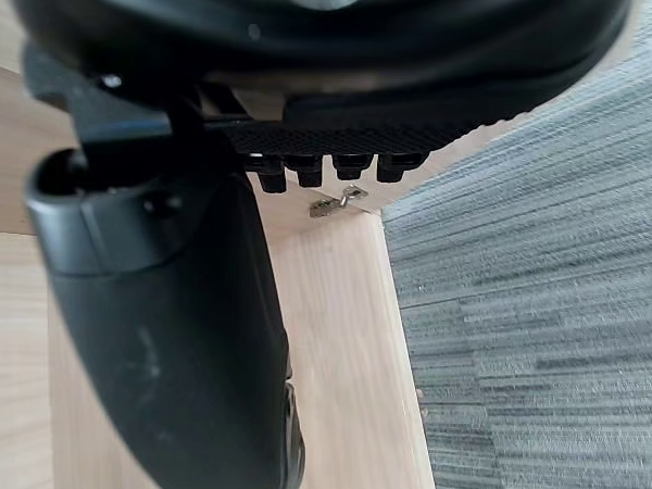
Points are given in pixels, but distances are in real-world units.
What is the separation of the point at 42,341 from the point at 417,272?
0.597 metres

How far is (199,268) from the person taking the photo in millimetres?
48

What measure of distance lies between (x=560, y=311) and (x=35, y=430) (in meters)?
0.755

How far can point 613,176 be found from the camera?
46.7 cm

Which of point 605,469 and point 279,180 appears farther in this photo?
point 605,469

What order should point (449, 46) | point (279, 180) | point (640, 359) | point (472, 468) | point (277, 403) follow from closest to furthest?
point (449, 46) → point (277, 403) → point (279, 180) → point (640, 359) → point (472, 468)

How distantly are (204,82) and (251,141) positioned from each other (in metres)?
0.024

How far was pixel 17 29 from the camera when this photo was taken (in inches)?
7.79

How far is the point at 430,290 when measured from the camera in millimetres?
616

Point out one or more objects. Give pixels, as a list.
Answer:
- wood panel [343, 347]
- metal hinge [340, 203]

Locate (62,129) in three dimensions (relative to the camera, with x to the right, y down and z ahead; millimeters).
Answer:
(-219, -95, 280)

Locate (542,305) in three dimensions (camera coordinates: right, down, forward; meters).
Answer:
(0.345, 0.097, 0.506)

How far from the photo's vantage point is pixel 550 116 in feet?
1.705

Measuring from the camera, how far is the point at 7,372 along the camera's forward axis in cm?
42.0

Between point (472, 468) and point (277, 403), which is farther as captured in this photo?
point (472, 468)

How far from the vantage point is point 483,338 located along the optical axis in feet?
1.816

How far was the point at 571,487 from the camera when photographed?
0.456 meters

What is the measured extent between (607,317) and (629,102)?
1.040 feet
